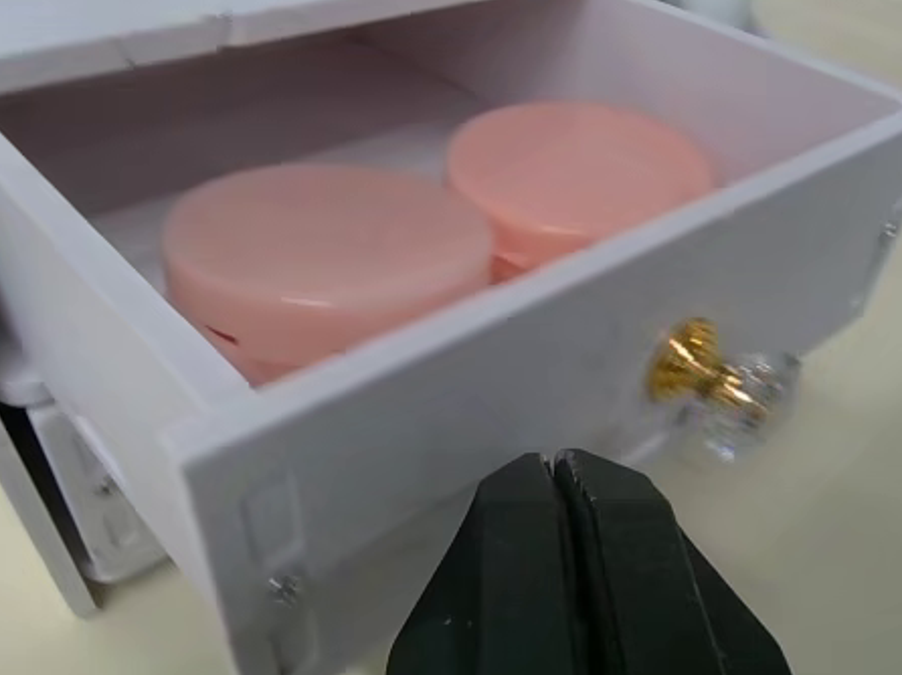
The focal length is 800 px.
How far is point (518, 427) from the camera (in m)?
0.093
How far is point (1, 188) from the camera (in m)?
0.101
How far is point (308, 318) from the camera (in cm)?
11.1
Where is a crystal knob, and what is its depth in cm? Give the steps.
Location: (739, 399)
Endpoints: (655, 364), (779, 417)
Apparent size = sqrt((779 - 655)**2 + (417 - 364)**2) = 135 px
Real size ~ 1.9 cm
Depth = focal length * real size / apparent size = 800 * 1.9 / 135 = 11.3 cm
